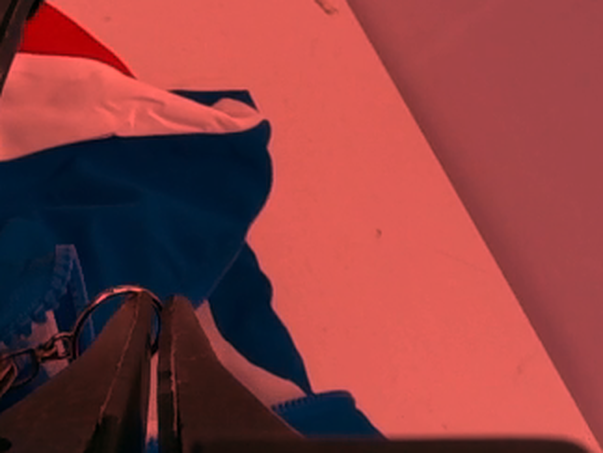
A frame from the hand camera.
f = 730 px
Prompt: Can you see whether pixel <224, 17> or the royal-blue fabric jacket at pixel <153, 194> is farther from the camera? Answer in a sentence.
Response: That would be pixel <224, 17>.

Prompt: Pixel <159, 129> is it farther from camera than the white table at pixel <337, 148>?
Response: no

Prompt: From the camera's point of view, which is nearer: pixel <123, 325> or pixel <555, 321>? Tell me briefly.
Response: Pixel <123, 325>, by the look of it.

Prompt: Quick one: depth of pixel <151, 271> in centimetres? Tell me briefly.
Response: Roughly 31.7cm.

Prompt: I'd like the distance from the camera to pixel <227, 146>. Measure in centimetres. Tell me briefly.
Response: Around 36.9cm.

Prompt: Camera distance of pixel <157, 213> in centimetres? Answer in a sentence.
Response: Pixel <157, 213> sits about 32.5cm away.

